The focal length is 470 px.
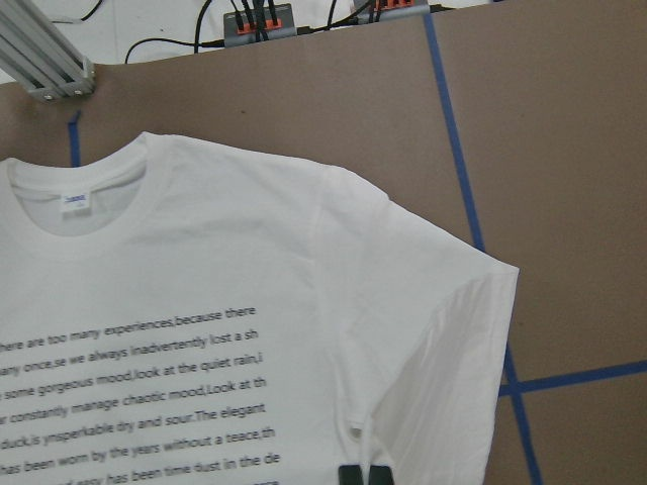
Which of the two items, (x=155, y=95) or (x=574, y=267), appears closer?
(x=574, y=267)

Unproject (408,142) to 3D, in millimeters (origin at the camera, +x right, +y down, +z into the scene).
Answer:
(88, -102, 486)

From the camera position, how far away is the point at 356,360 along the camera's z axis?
445mm

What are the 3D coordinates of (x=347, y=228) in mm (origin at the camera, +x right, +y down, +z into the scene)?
(23, -12, 471)

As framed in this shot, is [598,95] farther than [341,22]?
No

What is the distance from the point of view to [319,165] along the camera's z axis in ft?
1.59

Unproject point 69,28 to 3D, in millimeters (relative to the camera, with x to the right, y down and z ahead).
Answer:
(-357, -297, 650)

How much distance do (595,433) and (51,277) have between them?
1.787 ft

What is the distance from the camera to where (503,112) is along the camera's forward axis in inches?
19.21

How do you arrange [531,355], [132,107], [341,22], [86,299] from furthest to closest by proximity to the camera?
[341,22], [132,107], [86,299], [531,355]

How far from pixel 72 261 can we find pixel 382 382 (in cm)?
33.4

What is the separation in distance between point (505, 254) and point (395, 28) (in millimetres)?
271

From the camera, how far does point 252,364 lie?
1.473 feet

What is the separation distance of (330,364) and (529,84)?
1.168ft

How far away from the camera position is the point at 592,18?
0.50m

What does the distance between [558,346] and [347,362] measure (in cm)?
19.9

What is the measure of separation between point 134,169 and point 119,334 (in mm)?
172

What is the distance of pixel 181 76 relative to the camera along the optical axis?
512 mm

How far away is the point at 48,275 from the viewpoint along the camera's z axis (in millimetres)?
475

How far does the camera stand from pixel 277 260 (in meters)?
0.47

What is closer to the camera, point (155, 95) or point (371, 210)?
point (371, 210)

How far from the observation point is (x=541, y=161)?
476mm

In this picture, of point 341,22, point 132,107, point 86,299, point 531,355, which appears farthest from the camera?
point 341,22
